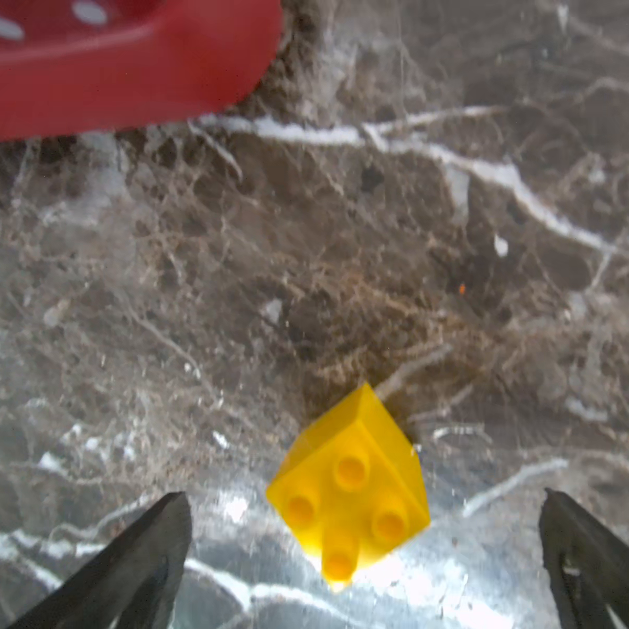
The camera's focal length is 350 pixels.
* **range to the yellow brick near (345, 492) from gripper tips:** 1.2 centimeters
